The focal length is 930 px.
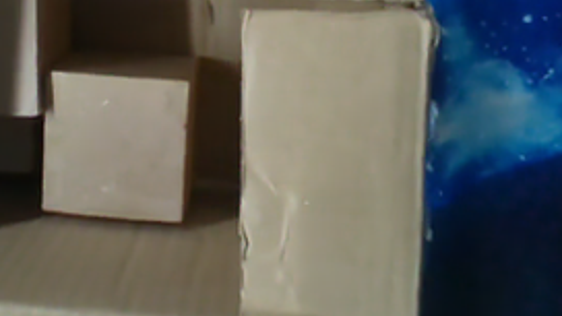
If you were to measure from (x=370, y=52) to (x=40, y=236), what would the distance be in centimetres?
15.5

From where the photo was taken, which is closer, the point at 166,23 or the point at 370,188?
the point at 370,188

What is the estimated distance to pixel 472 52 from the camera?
0.42 metres

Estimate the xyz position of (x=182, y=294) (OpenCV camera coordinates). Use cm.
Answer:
(-3.4, 4.7, 32.4)

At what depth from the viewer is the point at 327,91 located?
0.941ft

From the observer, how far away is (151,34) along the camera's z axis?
41.6 cm

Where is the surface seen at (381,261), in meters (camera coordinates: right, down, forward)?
(0.031, 0.032, 0.300)

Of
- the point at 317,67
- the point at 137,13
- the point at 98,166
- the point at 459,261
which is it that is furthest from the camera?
the point at 459,261

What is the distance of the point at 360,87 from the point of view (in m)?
0.29

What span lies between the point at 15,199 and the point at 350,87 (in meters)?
0.18

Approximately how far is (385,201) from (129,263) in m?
0.10

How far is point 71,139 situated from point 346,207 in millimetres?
127

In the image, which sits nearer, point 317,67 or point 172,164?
point 317,67

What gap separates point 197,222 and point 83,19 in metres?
0.11

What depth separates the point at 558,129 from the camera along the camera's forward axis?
0.43 m

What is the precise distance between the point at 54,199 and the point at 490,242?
20.0cm

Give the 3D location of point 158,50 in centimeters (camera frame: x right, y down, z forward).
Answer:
(-5.5, -4.8, 41.7)

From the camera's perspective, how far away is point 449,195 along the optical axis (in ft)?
1.44

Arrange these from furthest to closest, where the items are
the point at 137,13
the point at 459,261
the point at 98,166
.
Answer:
the point at 459,261
the point at 137,13
the point at 98,166

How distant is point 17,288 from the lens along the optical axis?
0.32 meters

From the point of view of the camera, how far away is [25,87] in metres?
0.35

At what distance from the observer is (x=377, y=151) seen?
291 millimetres

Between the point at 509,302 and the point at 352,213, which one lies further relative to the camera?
the point at 509,302
